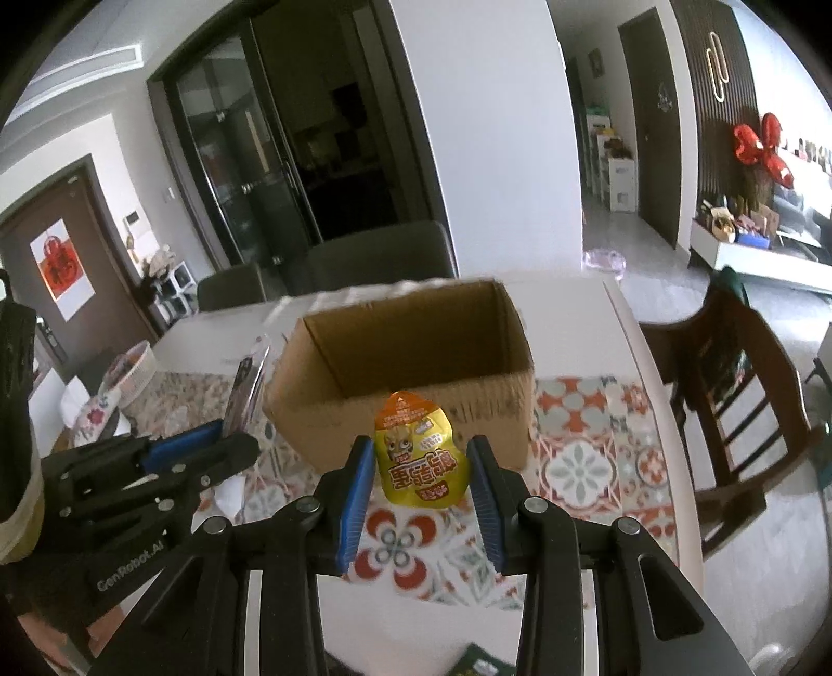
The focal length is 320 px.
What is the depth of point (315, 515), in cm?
7.1
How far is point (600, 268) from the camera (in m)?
1.451
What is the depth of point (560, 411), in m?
0.356
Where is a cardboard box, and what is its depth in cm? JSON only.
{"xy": [455, 346], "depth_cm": 38.1}
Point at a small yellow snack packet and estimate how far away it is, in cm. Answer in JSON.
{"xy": [423, 470], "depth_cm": 10.7}
